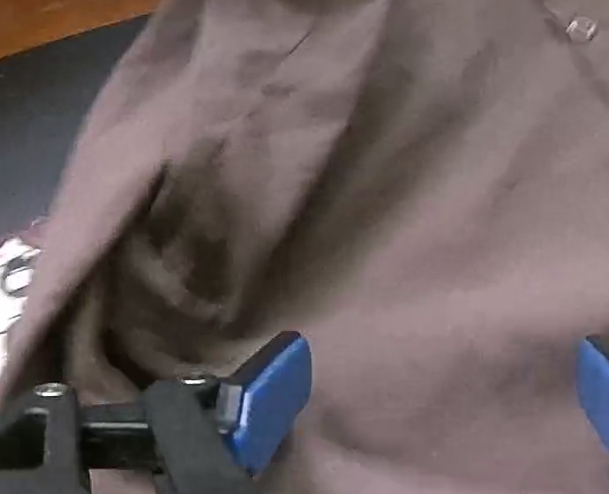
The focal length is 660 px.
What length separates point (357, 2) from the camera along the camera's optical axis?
0.233 metres

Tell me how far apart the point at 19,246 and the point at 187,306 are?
92mm

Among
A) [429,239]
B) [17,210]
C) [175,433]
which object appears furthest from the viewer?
[17,210]

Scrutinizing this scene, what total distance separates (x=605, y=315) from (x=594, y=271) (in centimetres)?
1.7

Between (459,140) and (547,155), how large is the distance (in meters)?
0.032

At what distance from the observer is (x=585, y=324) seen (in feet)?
0.586

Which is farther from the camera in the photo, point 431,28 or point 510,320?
point 431,28

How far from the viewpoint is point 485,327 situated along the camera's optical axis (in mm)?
183

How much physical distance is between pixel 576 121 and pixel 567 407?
4.36 inches

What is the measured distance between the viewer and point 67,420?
0.294 ft

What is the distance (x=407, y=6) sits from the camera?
0.879 ft

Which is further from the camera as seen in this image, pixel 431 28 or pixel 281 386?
pixel 431 28

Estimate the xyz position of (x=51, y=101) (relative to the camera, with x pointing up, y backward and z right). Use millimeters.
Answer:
(64, -289, -121)

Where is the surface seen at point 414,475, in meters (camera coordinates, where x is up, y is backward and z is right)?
(-0.063, -0.173, 0.028)

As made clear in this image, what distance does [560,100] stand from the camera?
23.3cm

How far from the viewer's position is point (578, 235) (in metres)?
0.199

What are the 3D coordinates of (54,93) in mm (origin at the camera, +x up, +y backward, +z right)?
(69, -292, -122)

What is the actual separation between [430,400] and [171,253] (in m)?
0.084

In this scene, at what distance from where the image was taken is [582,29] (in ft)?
0.824

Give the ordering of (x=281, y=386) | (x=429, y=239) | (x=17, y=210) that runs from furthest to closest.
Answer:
(x=17, y=210), (x=429, y=239), (x=281, y=386)

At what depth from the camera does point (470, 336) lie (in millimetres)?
182

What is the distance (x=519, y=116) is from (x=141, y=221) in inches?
5.53

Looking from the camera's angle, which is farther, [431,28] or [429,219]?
[431,28]
